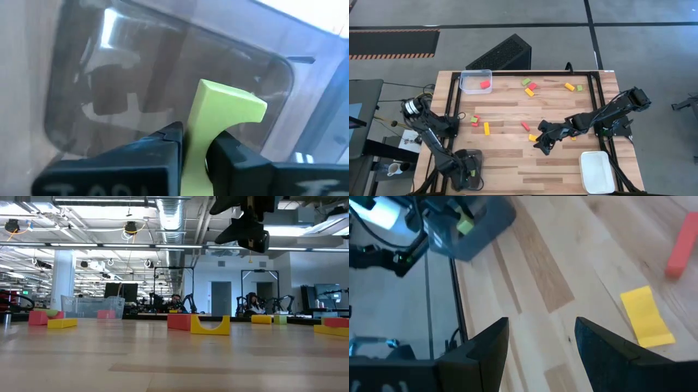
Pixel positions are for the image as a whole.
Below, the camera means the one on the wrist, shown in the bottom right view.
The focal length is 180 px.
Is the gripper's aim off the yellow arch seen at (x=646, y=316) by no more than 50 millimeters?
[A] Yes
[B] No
B
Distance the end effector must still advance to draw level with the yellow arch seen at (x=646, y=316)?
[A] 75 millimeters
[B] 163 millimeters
A
